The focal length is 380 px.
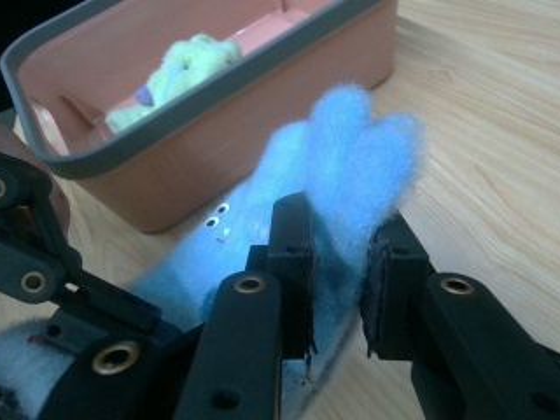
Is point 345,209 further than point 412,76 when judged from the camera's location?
No

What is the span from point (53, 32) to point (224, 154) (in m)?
0.19

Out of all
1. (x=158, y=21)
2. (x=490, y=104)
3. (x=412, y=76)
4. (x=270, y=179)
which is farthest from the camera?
(x=158, y=21)

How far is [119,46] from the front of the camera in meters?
0.34

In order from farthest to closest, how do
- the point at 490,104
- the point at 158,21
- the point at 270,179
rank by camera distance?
the point at 158,21 → the point at 490,104 → the point at 270,179

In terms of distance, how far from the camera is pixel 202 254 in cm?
12.1

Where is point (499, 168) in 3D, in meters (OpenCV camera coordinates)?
(0.139, -0.026, 0.234)

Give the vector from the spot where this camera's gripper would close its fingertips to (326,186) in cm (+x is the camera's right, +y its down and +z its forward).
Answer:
(-0.1, -1.2, -1.7)

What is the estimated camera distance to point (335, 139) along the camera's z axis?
0.10 metres

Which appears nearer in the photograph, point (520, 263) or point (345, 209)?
point (345, 209)

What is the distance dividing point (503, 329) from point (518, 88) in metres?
0.27

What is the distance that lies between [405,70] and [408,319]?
278 millimetres

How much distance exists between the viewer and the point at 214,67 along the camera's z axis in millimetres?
278

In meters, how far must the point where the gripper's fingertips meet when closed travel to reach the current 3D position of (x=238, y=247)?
0.03

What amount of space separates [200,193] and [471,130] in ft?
0.63

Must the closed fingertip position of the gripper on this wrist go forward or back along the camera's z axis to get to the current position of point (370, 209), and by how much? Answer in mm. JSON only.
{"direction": "back", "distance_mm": 26}

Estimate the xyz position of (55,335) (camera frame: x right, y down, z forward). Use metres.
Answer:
(-0.044, 0.024, 0.075)

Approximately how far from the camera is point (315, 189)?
9.6 cm

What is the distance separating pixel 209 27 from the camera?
14.82 inches

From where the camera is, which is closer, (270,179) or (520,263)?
(270,179)

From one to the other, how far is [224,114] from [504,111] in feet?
0.63

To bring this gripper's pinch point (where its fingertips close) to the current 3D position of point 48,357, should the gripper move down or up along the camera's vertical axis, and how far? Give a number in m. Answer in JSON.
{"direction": "down", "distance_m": 0.022}

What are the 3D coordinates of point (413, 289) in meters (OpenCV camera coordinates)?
(0.027, 0.016, 0.075)

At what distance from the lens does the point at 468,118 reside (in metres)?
0.26

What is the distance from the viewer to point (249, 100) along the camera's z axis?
233 mm

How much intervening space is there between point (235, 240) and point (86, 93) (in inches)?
11.99

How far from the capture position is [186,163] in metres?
0.24
